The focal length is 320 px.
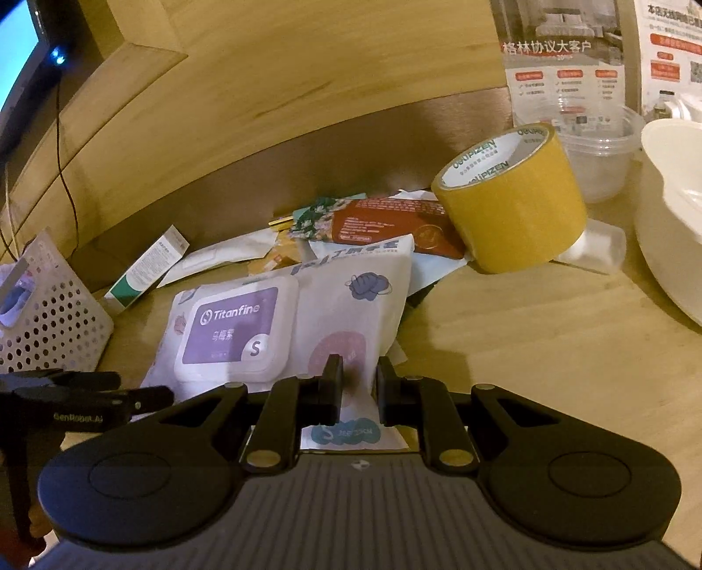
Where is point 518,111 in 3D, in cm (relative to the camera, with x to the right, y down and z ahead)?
(15.2, -16.7, 25.4)

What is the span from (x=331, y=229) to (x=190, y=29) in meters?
0.227

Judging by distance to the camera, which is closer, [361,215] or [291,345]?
[291,345]

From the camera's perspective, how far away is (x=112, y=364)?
304 millimetres

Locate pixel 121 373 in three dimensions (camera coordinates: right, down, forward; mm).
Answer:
(-263, 97, 286)

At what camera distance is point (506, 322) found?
18.0 cm

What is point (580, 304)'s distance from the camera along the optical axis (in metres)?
0.167

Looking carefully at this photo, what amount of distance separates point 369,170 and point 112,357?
36.6cm

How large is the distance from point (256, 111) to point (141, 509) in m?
0.294

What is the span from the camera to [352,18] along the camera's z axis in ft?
0.624

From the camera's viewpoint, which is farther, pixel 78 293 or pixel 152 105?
pixel 78 293

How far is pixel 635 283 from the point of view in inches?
6.22

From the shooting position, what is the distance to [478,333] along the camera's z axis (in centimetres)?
18.2

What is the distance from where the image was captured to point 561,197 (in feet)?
0.496

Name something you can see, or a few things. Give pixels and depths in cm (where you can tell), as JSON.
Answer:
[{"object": "white basket", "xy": [48, 325]}, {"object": "wipes pack", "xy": [281, 333], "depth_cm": 17.1}]

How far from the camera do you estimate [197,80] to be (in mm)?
227

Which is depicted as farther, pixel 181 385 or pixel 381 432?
pixel 181 385

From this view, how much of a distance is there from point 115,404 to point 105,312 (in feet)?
0.836
